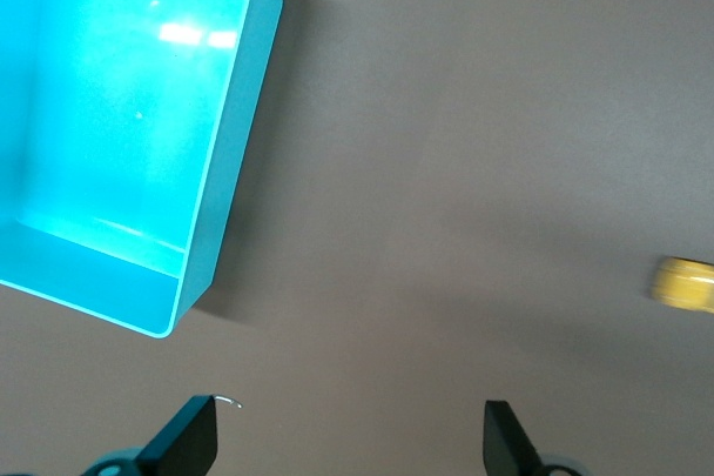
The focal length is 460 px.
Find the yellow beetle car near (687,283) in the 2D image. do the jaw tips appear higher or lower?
lower

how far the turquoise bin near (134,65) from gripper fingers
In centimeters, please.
42.9

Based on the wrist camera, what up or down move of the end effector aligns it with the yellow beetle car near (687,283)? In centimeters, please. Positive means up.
+0.7

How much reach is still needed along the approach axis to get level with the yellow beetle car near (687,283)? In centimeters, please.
28.4

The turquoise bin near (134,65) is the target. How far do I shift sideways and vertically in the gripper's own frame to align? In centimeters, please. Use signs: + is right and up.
(-22.7, +21.9)

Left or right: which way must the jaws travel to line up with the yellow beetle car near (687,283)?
right

